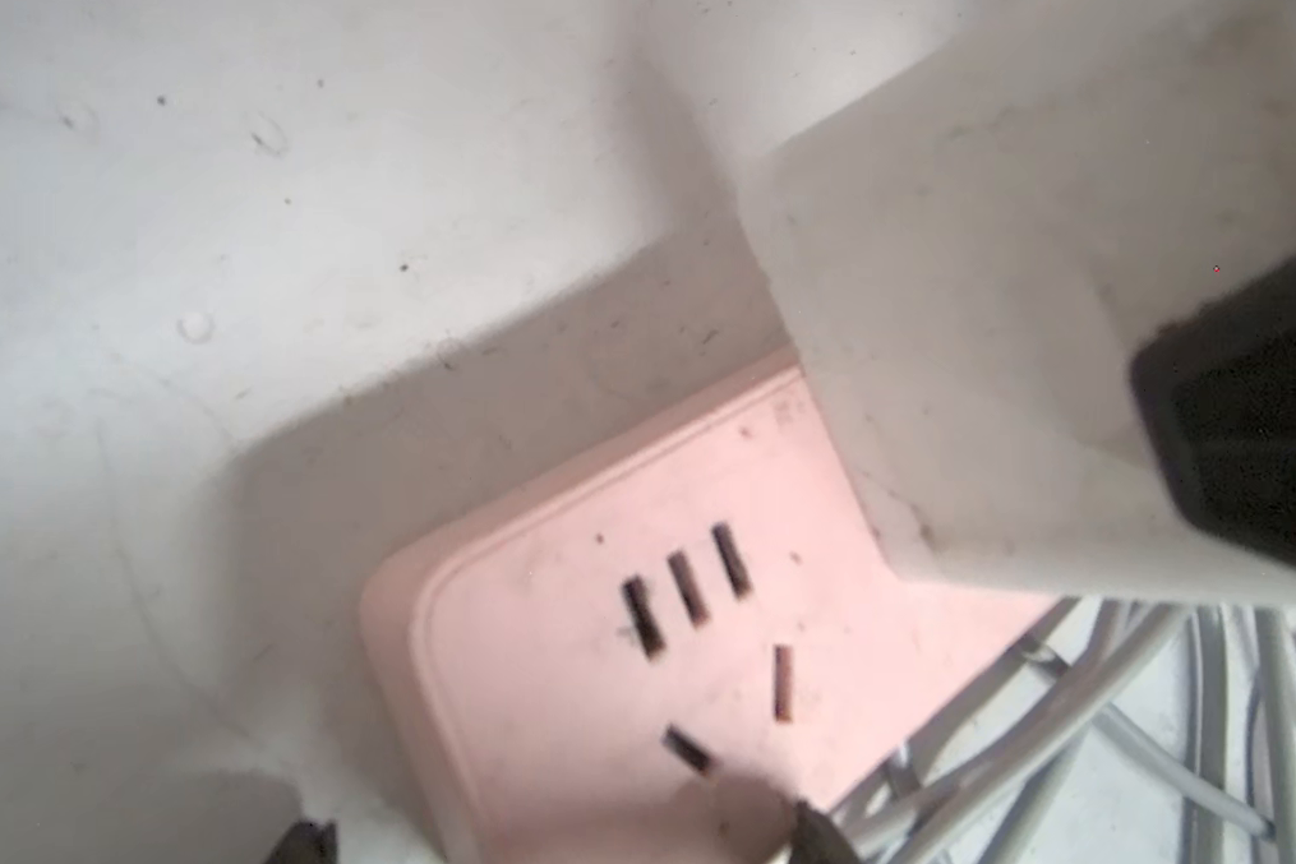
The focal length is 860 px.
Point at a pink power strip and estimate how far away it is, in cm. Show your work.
Pixel: (651, 647)
Edge pixels: (520, 489), (804, 798)
Size in the image = √((804 − 520)² + (798 − 489)²) = 420 px
Actual size ≈ 4.4 cm
Distance from the camera = focal length × actual size ÷ size in the image = 860 × 4.4 ÷ 420 = 9.0 cm
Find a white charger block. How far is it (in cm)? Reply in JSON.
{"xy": [1153, 130], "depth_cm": 6.8}
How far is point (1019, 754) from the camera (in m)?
0.141
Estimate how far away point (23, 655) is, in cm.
8.7
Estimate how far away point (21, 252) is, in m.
0.090
